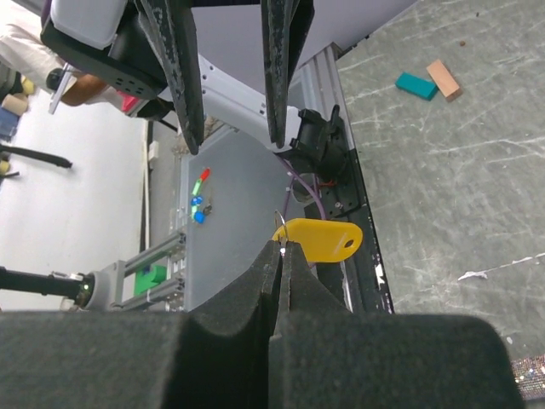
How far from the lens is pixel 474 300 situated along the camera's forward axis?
1.482ft

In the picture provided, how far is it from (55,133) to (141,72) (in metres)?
2.64

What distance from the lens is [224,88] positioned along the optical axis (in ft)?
1.61

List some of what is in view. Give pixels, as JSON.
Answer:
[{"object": "flat yellow key", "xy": [318, 239]}, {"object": "thin wire keyring", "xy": [278, 232]}]

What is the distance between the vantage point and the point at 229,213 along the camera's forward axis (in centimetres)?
86.0

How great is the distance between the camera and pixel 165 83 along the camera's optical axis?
44.7 cm

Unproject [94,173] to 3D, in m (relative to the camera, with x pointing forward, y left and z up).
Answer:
(2.732, 1.274, 0.223)

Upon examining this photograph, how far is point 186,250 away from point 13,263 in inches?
68.59

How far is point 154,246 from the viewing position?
100.1 cm

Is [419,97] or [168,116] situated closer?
[419,97]

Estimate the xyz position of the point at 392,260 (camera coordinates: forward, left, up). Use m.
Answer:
(0.548, -0.183, -0.084)

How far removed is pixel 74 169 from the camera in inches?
104.10

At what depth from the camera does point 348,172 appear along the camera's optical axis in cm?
64.9

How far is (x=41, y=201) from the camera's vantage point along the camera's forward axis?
94.37 inches

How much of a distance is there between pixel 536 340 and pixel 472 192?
19.9cm

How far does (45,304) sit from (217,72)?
6.592 ft

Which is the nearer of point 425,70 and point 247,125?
point 247,125
